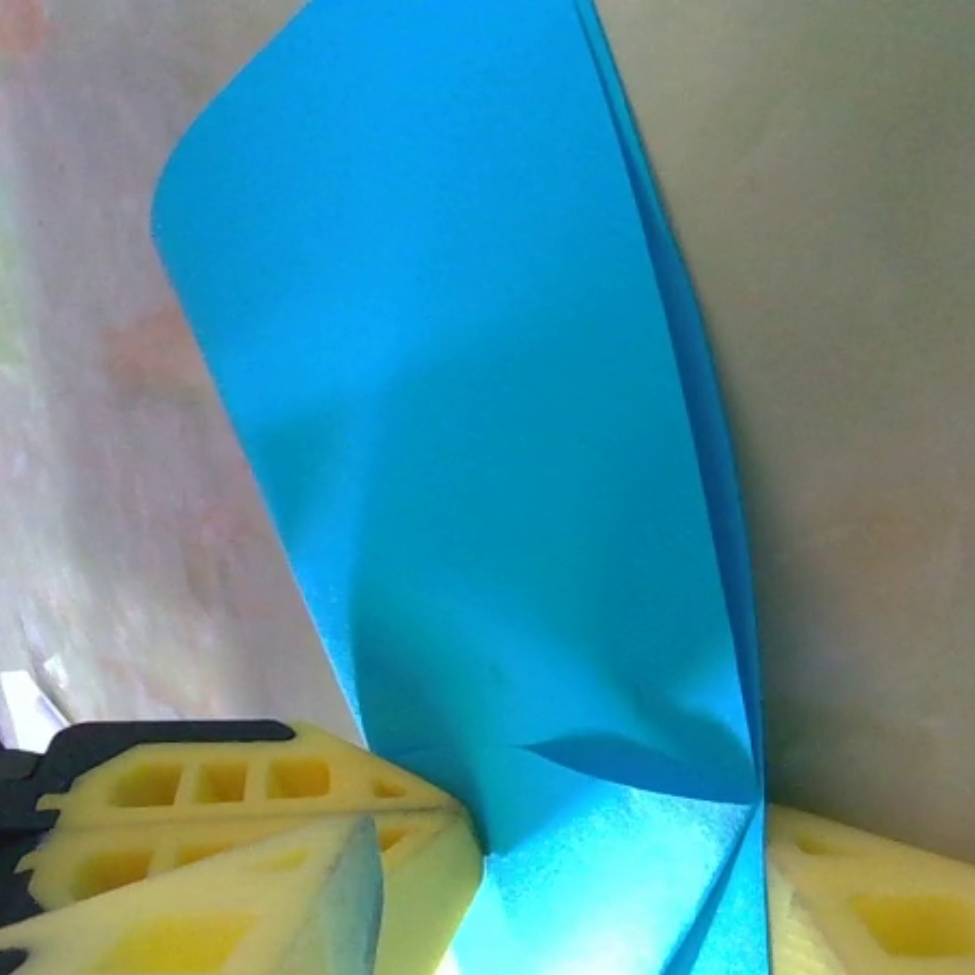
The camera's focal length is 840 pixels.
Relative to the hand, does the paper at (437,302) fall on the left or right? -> Left.
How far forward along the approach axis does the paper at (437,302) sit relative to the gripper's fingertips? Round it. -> 4 centimetres.
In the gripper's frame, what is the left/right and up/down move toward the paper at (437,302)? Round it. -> Left by 1 centimetre and up by 5 centimetres.
